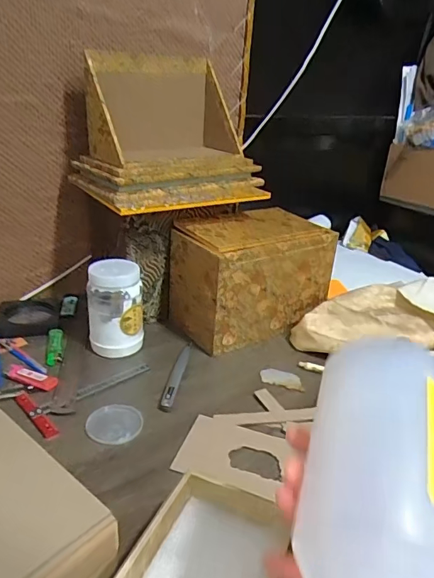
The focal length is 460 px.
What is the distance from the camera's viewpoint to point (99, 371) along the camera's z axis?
62.8 cm

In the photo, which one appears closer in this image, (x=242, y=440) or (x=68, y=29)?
(x=242, y=440)

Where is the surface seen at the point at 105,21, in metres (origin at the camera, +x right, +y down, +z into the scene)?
(-0.164, -0.395, 0.672)

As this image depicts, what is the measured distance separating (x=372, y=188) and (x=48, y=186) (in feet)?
3.133

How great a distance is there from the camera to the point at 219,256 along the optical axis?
62.0 centimetres

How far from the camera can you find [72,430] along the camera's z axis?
0.526 metres

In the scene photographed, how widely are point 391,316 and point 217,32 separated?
1.838 feet

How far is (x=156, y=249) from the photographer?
0.707 meters

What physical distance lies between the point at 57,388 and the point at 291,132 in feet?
2.513

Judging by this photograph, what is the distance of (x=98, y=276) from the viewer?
24.21 inches

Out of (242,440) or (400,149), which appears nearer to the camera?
(242,440)

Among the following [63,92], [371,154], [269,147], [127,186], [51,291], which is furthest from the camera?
[371,154]

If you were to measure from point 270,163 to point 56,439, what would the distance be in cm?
81.2

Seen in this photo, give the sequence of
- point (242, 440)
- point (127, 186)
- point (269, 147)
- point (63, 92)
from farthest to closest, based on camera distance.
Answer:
point (269, 147) → point (63, 92) → point (127, 186) → point (242, 440)

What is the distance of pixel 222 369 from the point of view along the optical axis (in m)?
0.653

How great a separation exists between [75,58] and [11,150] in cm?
16.7

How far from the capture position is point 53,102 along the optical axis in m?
0.688

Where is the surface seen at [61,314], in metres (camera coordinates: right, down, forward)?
(-0.252, 0.041, 0.742)

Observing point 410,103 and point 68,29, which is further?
point 410,103

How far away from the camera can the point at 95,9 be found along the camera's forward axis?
65.6 cm

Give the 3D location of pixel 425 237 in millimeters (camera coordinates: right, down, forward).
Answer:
(614, -151, 1345)

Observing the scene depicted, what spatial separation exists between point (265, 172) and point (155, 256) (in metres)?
0.533

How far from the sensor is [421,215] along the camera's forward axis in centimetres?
130.8
